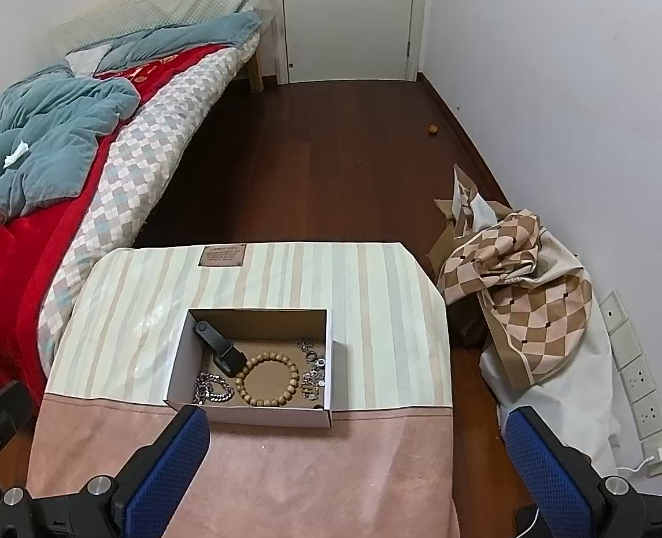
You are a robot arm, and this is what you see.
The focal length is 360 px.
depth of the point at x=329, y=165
1514 millimeters

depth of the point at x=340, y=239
1222 millimeters

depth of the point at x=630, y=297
590 millimeters

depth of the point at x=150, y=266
555 millimeters

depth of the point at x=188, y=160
1608 millimeters

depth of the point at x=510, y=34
962 millimeters

